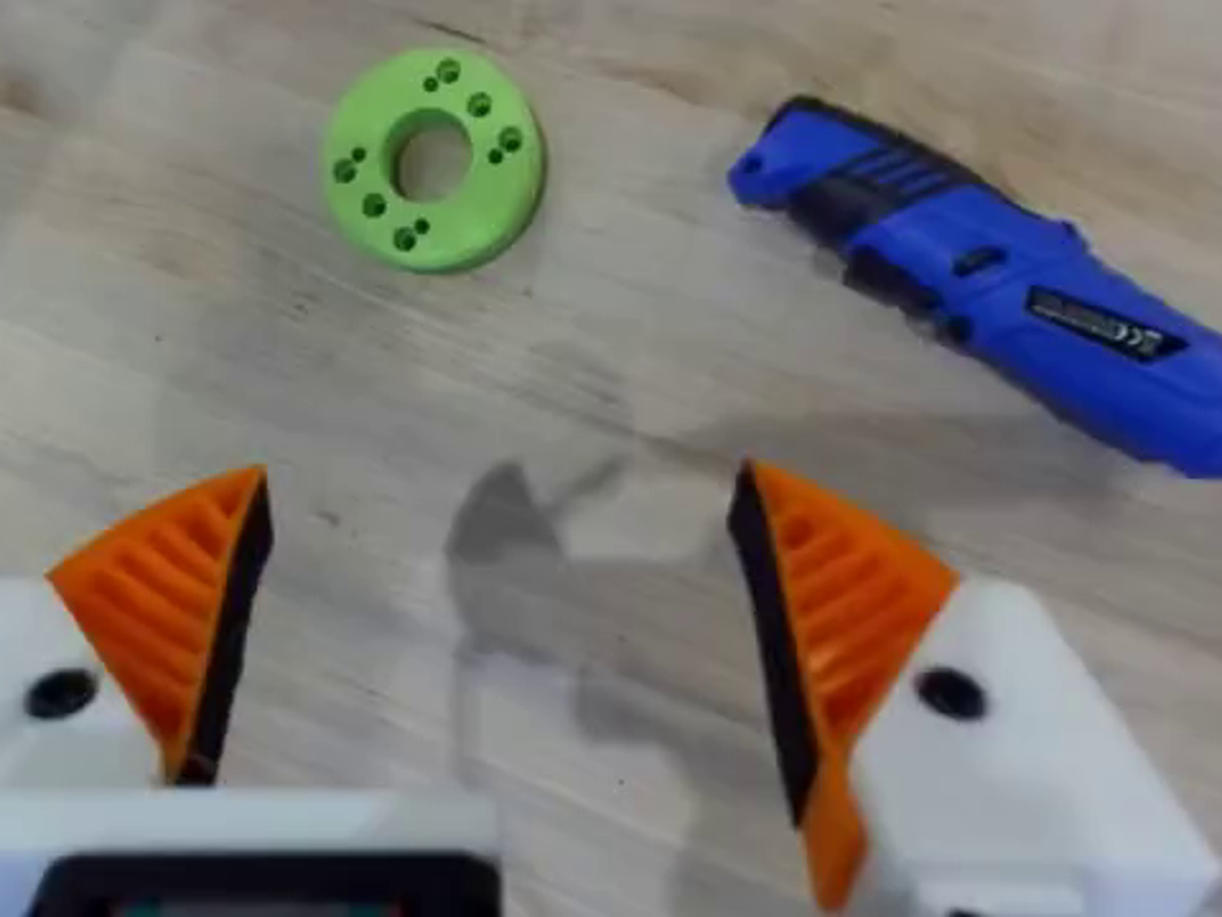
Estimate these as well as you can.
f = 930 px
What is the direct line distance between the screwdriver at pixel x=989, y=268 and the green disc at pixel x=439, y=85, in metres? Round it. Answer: 0.22 metres
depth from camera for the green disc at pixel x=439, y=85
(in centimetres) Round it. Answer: 38 centimetres
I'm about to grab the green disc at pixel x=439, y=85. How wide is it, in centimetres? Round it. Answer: 9 centimetres
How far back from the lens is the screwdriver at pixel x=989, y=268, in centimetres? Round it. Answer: 32 centimetres
